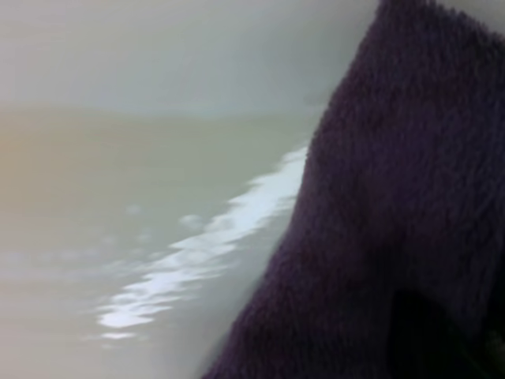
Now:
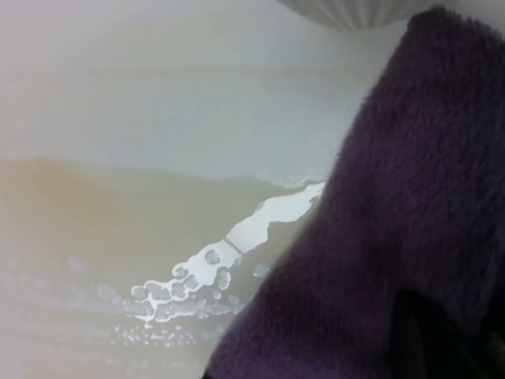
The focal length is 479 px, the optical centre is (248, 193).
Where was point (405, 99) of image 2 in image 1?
moved
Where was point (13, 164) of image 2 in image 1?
out of view
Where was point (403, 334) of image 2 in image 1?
on the gripper
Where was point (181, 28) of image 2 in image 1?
out of view
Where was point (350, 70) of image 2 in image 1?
out of view
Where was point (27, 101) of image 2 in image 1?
out of view
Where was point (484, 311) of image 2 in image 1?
on the gripper
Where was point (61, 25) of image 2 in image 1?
out of view
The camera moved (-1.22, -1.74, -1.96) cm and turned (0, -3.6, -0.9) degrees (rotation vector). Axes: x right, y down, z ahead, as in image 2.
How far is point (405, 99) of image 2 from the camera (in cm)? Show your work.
Same point in image 1: it moved, so can't triangulate
Estimated depth ≈ 11.7 cm
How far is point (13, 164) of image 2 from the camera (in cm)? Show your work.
Same point in image 1: out of view, so can't triangulate
Estimated depth ≈ 16.2 cm
